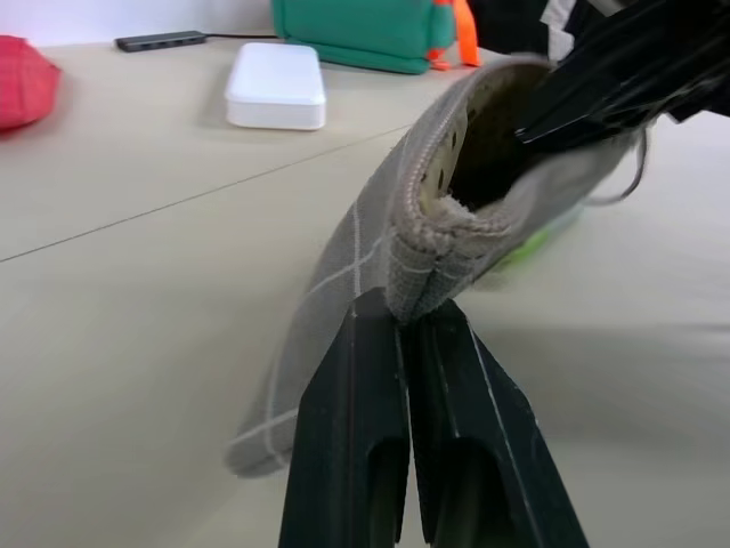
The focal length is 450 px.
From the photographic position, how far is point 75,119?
0.352 meters

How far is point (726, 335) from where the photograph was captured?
235mm

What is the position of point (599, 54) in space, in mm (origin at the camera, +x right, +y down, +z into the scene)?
(64, -60, 120)

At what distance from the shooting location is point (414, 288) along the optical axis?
69 millimetres

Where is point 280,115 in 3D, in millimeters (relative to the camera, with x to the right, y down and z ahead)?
(-70, -137, 382)

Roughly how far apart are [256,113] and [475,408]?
0.367 metres

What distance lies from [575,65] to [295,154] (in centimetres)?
25.2

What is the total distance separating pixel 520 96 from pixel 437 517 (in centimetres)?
10.9

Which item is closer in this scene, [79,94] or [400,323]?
[400,323]

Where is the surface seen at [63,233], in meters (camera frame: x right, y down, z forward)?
(-0.162, -0.023, 0.241)

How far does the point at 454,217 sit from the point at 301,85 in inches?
15.03

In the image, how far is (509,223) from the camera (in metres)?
0.066

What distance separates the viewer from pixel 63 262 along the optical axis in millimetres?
224

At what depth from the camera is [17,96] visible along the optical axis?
0.323 metres

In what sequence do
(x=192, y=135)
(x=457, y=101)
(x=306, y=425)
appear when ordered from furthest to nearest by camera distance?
(x=192, y=135) > (x=457, y=101) > (x=306, y=425)

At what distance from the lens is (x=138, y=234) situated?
0.247 m

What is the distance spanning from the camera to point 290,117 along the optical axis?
38.2 centimetres

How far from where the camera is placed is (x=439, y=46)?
1.874 feet

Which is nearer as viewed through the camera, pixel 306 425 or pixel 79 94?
pixel 306 425

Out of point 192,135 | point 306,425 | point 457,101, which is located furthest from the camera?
point 192,135

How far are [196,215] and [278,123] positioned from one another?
151 mm

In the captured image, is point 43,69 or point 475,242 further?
point 43,69
